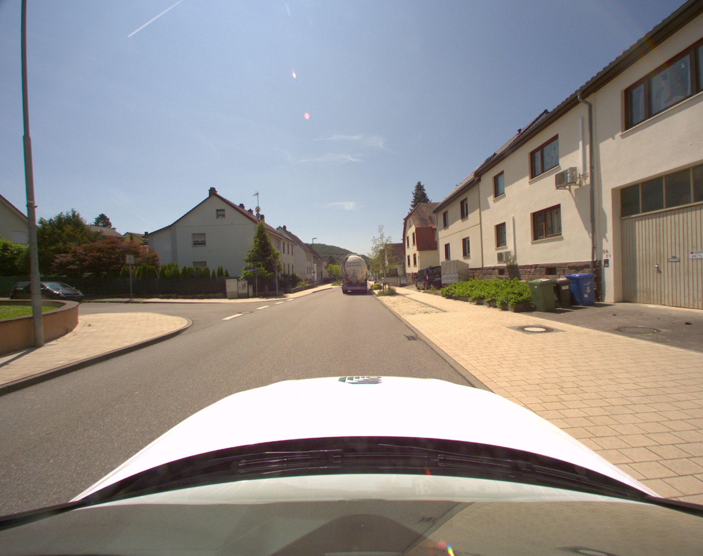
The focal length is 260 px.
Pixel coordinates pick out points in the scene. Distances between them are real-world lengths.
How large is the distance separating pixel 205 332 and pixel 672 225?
1343 centimetres

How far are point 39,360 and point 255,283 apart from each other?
17.5 metres

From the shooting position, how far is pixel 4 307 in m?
9.63

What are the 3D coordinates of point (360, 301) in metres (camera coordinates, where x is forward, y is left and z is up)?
(17.24, -0.29, -1.60)

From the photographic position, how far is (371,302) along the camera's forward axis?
16431mm

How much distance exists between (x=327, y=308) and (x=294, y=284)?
23.9 metres

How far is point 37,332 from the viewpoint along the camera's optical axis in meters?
5.94

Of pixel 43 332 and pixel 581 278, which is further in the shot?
pixel 581 278

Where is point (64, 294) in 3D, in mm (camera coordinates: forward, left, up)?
(16566, 18398, -1144)

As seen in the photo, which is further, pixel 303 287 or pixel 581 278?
pixel 303 287

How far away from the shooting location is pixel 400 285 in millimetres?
33066

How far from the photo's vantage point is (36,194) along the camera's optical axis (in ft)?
19.2

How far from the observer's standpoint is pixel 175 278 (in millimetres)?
19659

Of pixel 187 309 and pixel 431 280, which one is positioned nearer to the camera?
pixel 187 309

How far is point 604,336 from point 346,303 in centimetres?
1192

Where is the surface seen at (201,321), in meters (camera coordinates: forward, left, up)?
(9.59, 5.67, -1.63)

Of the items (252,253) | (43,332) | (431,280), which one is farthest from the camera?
(252,253)

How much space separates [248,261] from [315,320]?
17.1m

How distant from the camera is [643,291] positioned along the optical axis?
8.06 metres

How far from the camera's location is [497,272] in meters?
15.5

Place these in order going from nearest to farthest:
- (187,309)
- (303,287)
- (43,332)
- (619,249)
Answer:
(43,332) < (619,249) < (187,309) < (303,287)

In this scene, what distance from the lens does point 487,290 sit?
1205cm

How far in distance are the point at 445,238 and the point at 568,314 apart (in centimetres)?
1640
